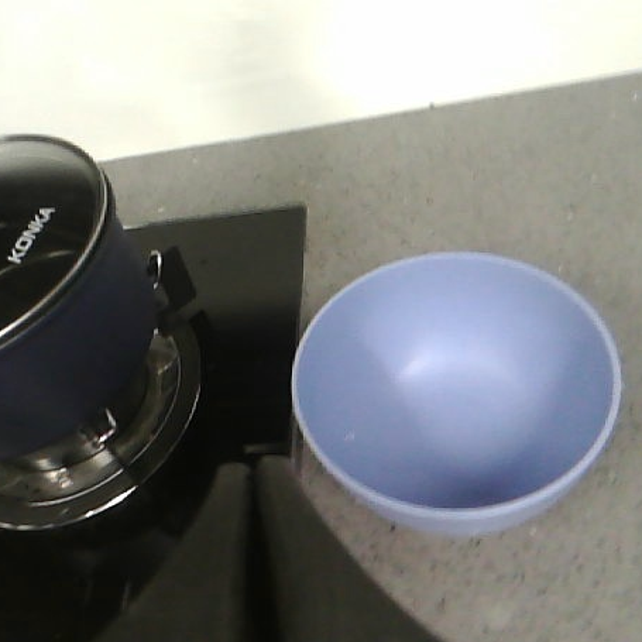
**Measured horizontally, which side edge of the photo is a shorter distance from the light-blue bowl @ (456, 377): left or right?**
Right

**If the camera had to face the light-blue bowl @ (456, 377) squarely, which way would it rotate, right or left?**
Right

